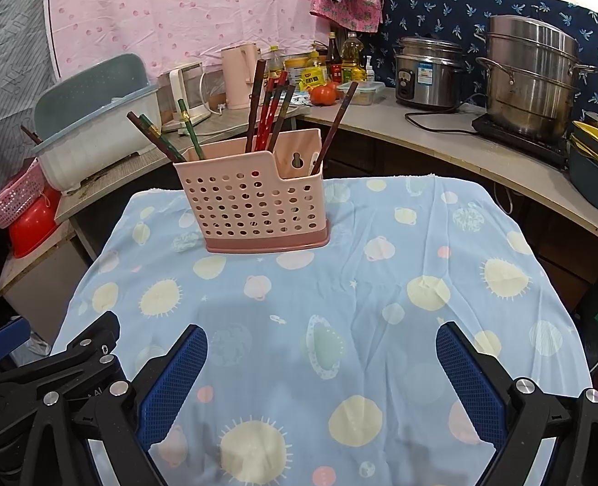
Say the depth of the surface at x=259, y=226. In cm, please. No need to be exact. Its depth is about 37 centimetres.
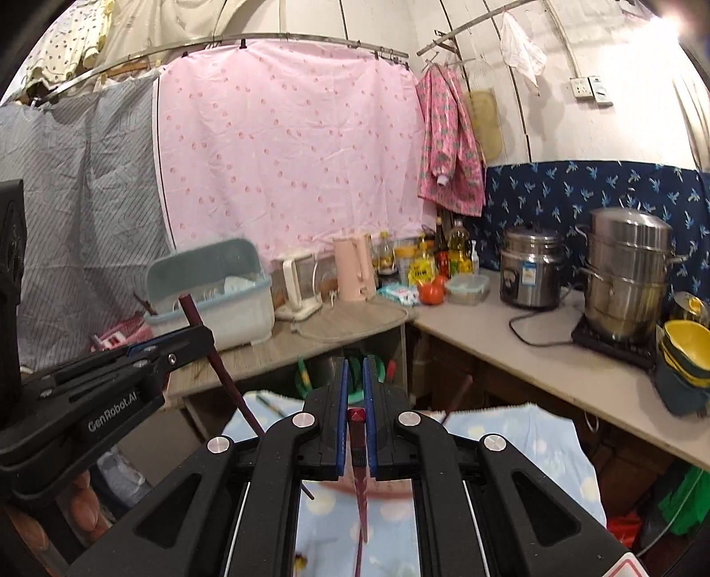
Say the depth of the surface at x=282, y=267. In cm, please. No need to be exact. Its depth is about 91 centimetres.
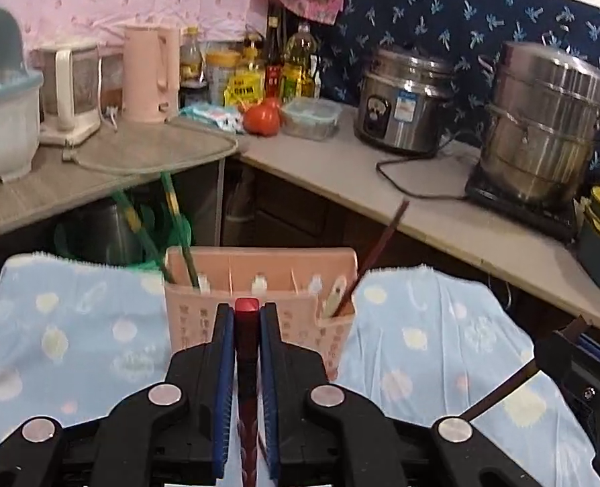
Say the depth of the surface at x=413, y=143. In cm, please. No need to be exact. Its depth is about 102 centimetres.
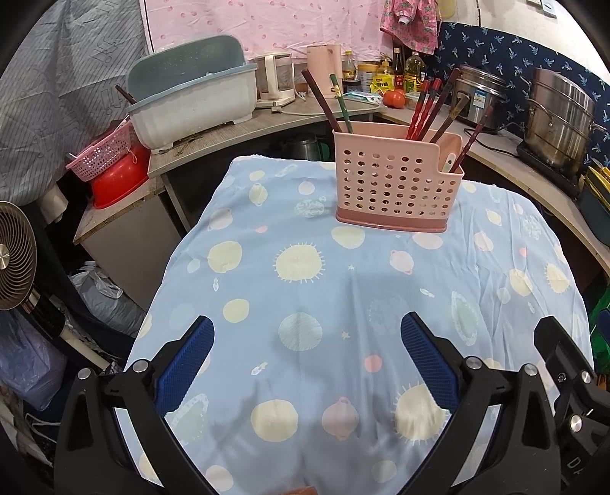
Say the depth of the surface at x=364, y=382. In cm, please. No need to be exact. Its depth is about 20 centimetres.
